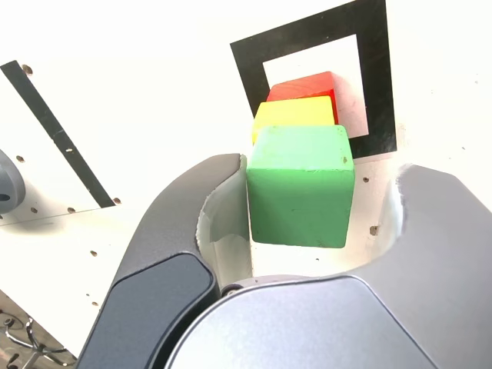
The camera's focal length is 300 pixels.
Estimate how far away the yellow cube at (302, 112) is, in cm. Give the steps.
True size ≈ 4.1 cm
Endpoints: (254, 124), (331, 106)
Apparent size = √((331 - 254)² + (124 - 106)²) = 79 px
Distance from the camera = focal length × true size / apparent size = 300 × 4.1 / 79 = 15.6 cm
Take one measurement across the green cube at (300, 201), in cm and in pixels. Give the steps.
True size ≈ 4.9 cm
Endpoints: (300, 126), (300, 245)
Apparent size = 245 - 126 = 119 px
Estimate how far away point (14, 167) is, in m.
0.303
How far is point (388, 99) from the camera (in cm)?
20.3
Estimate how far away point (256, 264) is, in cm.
31.9
